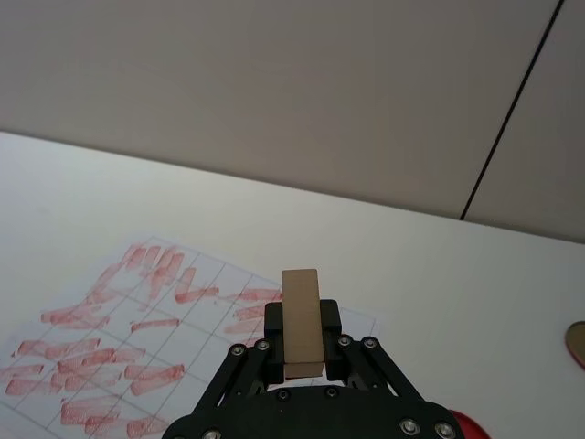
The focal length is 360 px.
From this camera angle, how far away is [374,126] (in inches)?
16.64

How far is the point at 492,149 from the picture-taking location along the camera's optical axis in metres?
0.41

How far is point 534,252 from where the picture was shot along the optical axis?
1.399ft

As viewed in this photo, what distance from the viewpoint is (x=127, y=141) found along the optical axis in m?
0.53

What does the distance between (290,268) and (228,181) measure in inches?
6.68

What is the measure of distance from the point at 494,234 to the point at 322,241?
21.9cm

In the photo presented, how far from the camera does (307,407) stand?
10.9cm

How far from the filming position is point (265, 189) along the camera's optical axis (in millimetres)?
483

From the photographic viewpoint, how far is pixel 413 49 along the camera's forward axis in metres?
0.36

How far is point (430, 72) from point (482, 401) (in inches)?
12.27

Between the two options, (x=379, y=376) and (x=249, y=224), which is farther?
(x=249, y=224)

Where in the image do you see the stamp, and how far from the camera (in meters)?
(301, 320), 0.155 meters

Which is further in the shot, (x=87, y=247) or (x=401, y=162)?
(x=401, y=162)

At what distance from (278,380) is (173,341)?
0.678 feet

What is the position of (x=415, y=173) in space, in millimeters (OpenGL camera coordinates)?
(155, 58, -448)

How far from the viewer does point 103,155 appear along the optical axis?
0.53 metres

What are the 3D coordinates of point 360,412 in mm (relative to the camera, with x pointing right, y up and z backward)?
(21, -59, -110)

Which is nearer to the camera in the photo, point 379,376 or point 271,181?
point 379,376
